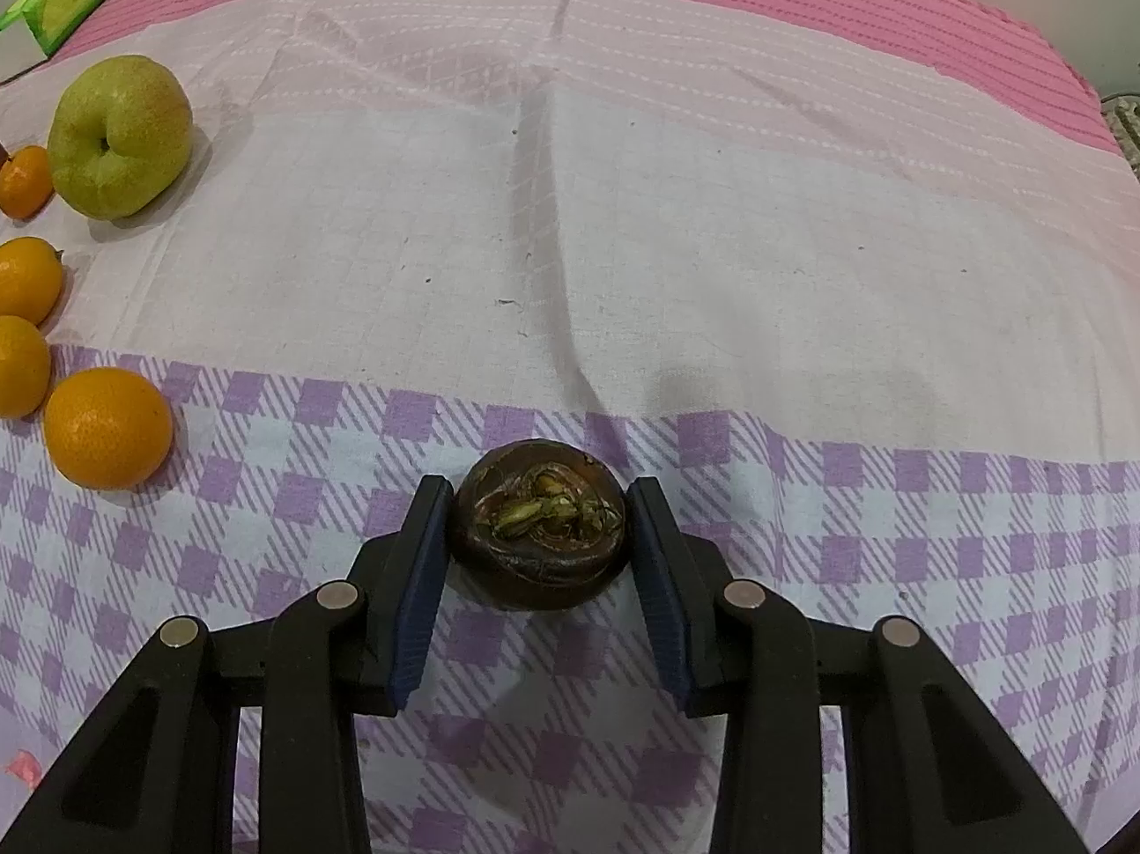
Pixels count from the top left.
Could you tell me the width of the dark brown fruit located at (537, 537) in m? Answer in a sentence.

The width across the dark brown fruit located at (537, 537) works out to 0.035 m.

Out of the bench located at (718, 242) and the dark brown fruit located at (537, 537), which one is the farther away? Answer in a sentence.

Ranking the bench located at (718, 242) and the dark brown fruit located at (537, 537) by depth, the farther comes out as the bench.

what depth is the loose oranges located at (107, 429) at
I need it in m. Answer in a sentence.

From where the picture was taken, the loose oranges located at (107, 429) is about 0.104 m away.

